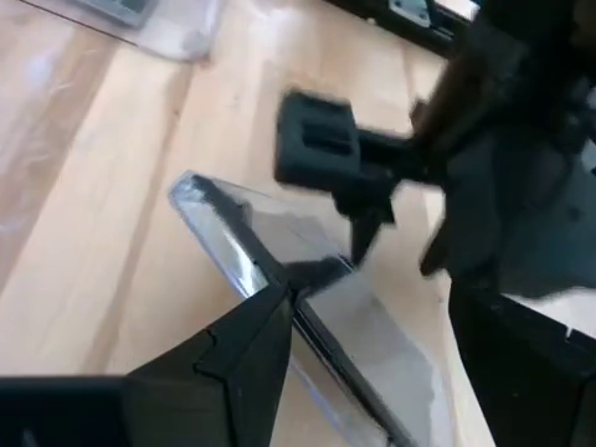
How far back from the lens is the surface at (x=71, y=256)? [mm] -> 180 mm.
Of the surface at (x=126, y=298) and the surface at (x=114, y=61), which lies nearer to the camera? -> The surface at (x=126, y=298).
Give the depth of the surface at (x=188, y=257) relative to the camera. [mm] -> 202 mm.
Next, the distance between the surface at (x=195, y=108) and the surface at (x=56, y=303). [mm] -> 131 mm.
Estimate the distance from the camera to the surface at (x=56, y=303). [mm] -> 170 mm.
